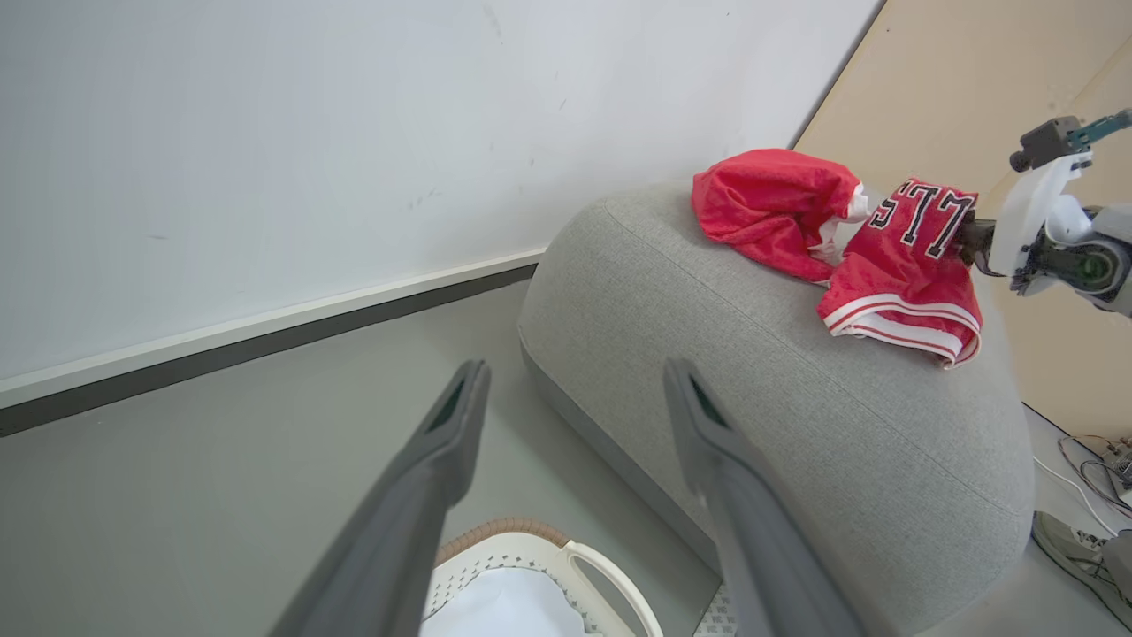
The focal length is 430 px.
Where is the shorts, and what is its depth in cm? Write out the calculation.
Location: (766, 208)
Edge pixels: (702, 172), (835, 228)
Size in the image = √((835 − 702)² + (228 − 172)²) = 144 px
True size ≈ 15.4 cm
Depth = focal length × true size / size in the image = 430 × 15.4 / 144 = 46.0 cm
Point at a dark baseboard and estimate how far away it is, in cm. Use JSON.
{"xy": [267, 343], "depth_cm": 56.6}
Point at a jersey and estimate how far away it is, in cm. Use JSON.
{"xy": [915, 226], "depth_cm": 38.2}
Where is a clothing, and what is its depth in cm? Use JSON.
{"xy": [894, 292], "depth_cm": 38.8}
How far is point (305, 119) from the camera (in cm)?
43.1
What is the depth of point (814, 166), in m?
0.413
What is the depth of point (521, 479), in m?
0.582
